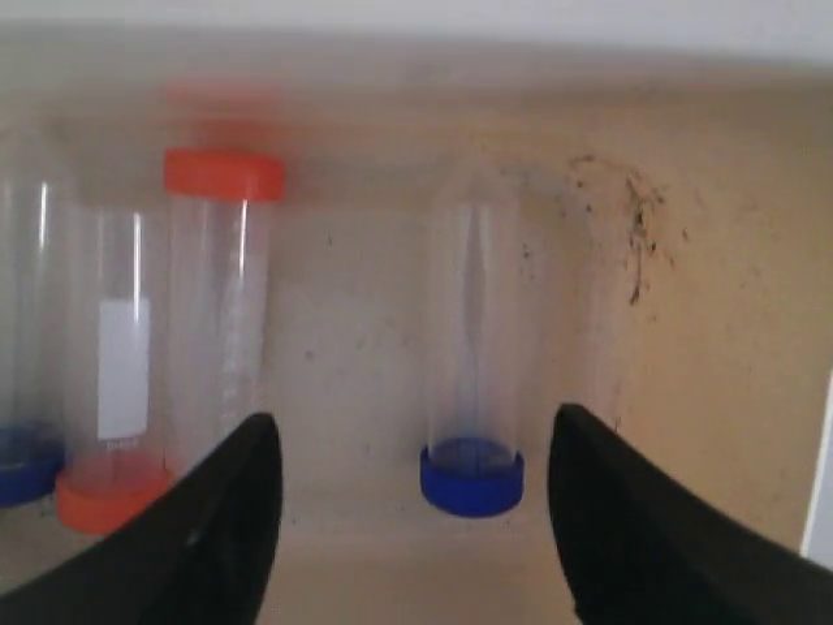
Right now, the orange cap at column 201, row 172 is 116 millimetres from the gripper tips.
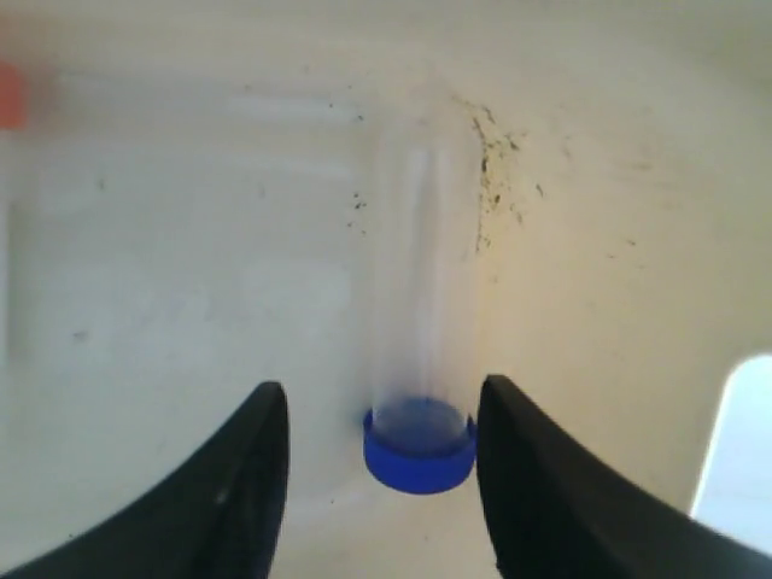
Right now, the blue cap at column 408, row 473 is 55 millimetres from the gripper tips.
